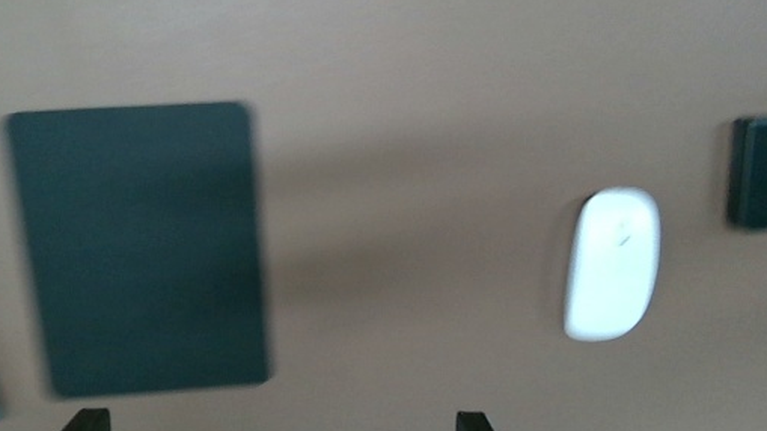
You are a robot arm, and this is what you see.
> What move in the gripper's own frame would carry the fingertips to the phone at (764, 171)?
right by 13.0 inches, up by 2.5 inches and forward by 10.3 inches
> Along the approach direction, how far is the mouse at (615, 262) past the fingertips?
approximately 10.1 inches
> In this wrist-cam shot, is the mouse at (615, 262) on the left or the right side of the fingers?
right
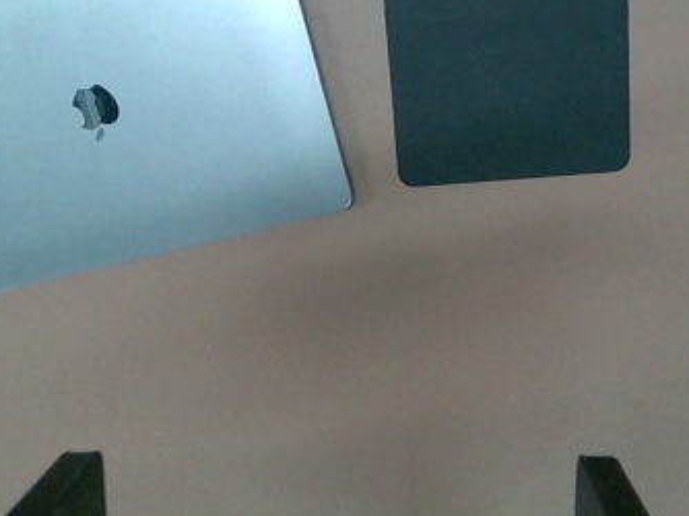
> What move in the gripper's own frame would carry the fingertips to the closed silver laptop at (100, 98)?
left by 7.4 inches, up by 3.1 inches and forward by 15.2 inches
